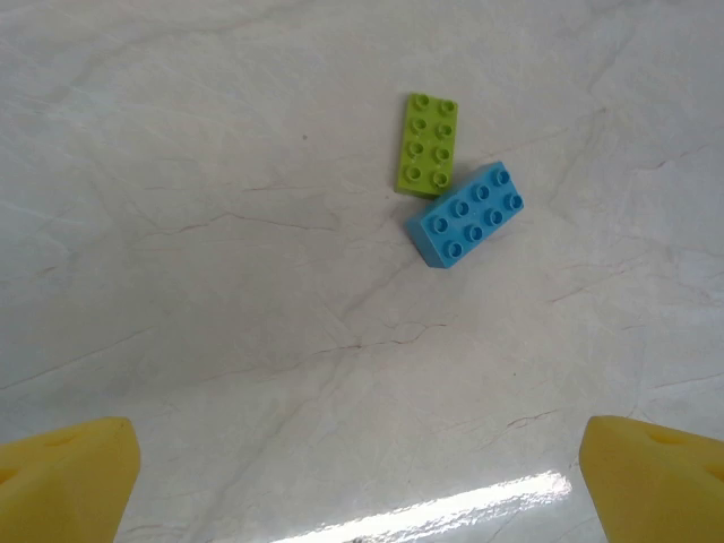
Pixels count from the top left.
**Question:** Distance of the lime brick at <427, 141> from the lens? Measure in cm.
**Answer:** ~26.6cm

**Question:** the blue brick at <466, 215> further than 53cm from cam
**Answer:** no

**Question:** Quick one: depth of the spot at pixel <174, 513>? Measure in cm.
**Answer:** ~21.2cm

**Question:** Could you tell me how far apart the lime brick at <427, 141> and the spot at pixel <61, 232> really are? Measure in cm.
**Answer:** ~20.8cm

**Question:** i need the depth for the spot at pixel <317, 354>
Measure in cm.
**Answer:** ~23.9cm

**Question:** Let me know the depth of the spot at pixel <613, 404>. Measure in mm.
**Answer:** ~261mm

